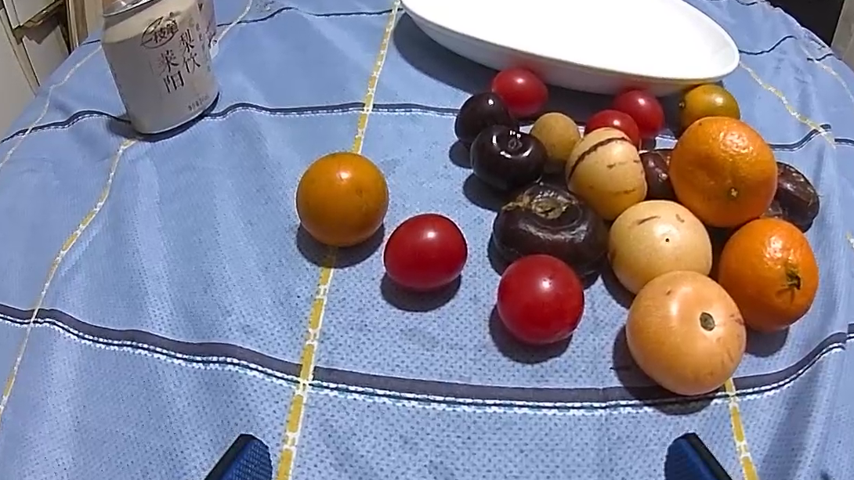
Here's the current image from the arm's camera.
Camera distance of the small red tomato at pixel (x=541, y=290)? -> Somewhere near 15.6 cm.
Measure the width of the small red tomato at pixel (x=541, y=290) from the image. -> Roughly 3.0 cm.
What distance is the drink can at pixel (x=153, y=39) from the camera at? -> It's about 19.5 cm away.
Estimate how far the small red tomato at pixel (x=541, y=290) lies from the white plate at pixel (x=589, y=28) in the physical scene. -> Around 29.1 cm.
